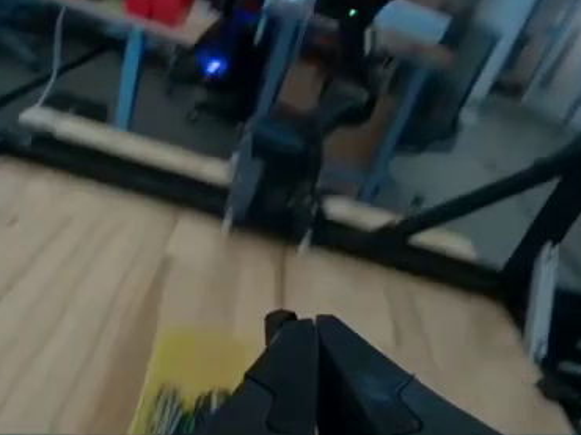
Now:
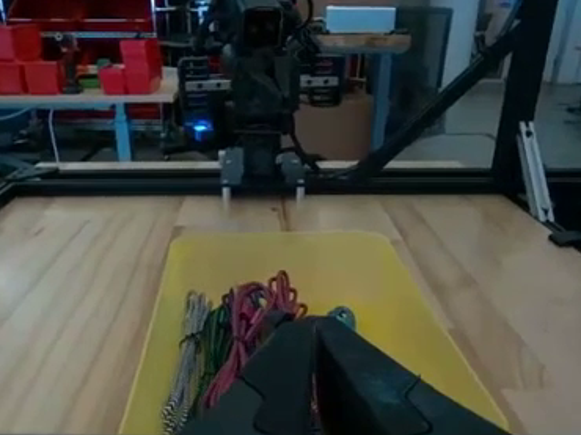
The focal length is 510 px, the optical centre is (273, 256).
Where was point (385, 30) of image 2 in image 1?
[432, 40]
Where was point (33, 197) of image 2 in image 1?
[19, 158]
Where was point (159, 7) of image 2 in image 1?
out of view
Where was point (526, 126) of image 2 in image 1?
[551, 248]
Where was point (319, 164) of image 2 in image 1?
[329, 204]
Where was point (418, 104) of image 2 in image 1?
[436, 118]
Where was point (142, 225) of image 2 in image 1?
[129, 242]
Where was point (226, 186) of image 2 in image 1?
[230, 212]
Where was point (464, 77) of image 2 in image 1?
[508, 181]
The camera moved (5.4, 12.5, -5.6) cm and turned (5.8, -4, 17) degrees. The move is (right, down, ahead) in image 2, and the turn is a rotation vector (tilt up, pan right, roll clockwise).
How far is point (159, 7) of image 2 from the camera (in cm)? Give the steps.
Match in image 1: out of view, so can't triangulate
Depth ~ 404.3 cm
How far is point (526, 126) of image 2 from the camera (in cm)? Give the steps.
Match in image 1: (551, 248)
Lens distortion: small
Without the rotation = (551, 248) rotated by (-5.8, 4, -17) degrees = (590, 210)
Shift in y = 210 - 126 = 84 px
Pixels from centre = 210 - 256 = -46 px
Depth = (focal length * move down - pixels from centre * move ahead) / shift = (510 * 12.5 - (-46) * (-5.6)) / 84 = (6375 - 257.6) / 84 = 6117.4 / 84 = 72.8 cm
